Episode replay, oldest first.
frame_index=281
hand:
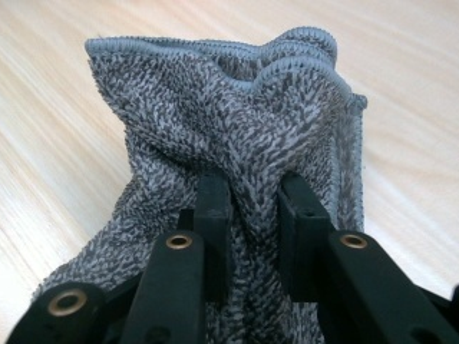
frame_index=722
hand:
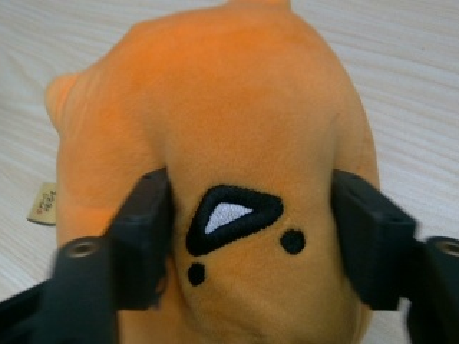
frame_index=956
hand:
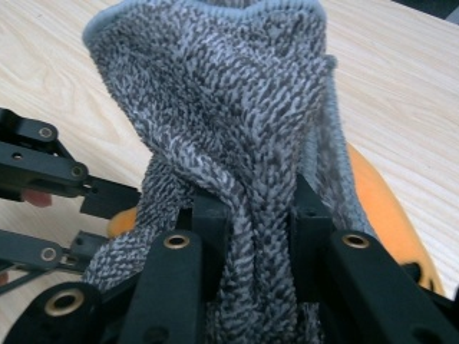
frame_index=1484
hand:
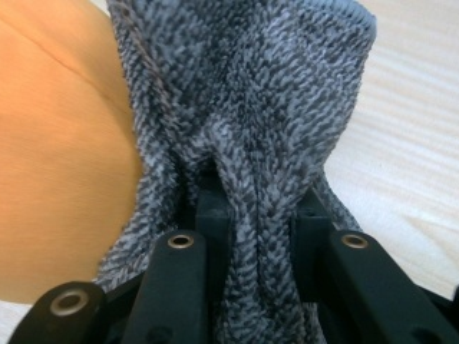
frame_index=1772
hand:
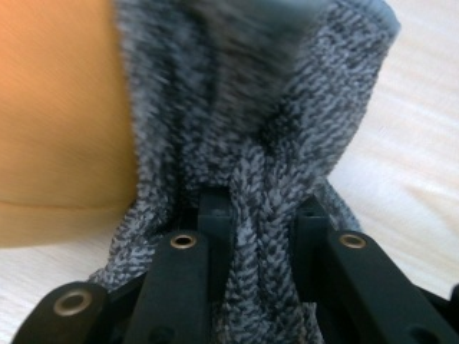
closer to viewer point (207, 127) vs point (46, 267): Point (207, 127)
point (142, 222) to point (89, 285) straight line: 3 cm
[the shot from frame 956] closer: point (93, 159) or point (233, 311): Point (233, 311)
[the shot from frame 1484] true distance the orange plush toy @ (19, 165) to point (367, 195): 17 cm
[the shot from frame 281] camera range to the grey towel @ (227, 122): 9 cm
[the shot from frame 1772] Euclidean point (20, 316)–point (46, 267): 2 cm
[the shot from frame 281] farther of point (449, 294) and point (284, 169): Point (449, 294)
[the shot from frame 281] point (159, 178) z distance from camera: 10 cm
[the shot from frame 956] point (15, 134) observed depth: 13 cm
